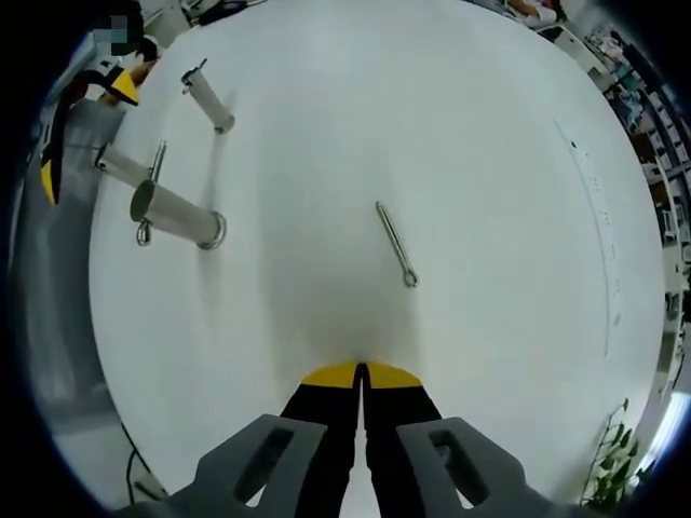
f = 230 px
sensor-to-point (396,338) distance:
123 millimetres
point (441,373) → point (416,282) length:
60 millimetres
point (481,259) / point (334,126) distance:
132 millimetres
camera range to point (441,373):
121 millimetres
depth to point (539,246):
133 millimetres
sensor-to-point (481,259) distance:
130 millimetres
